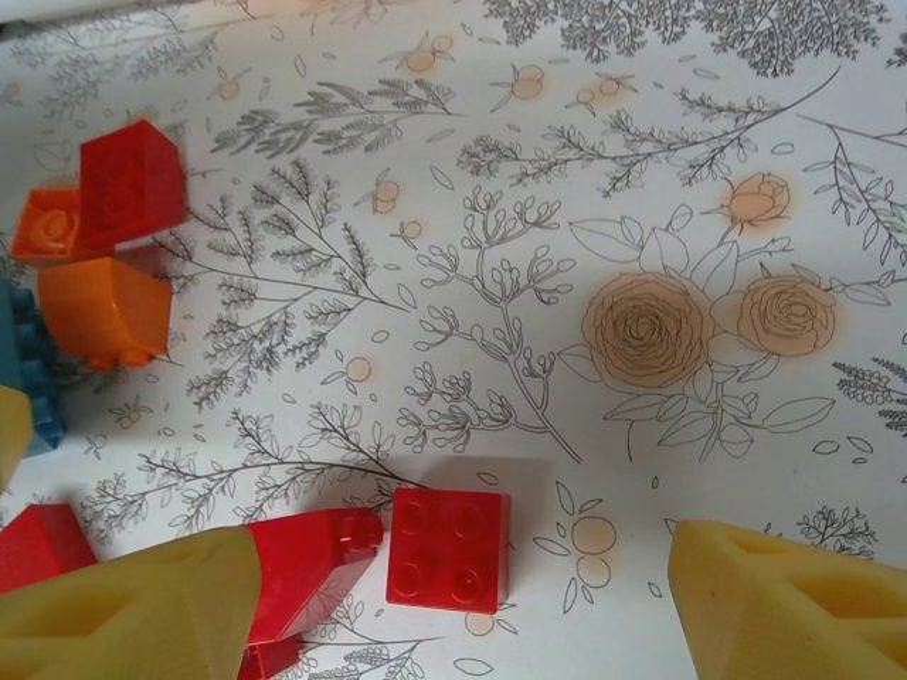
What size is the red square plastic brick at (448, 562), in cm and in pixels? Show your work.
Physical size ~ 3.1 cm
Edges: (445, 608), (453, 491)
Size in the image = sqrt((453 - 445)**2 + (608 - 491)**2) = 117 px
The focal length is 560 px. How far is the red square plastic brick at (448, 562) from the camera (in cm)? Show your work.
Depth = focal length * physical size / size in the image = 560 * 3.1 / 117 = 14.8 cm
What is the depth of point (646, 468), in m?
0.165
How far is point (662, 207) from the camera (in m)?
0.185
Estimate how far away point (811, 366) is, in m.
0.162
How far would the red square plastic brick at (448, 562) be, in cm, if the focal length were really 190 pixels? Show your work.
Depth = focal length * physical size / size in the image = 190 * 3.1 / 117 = 5.0 cm
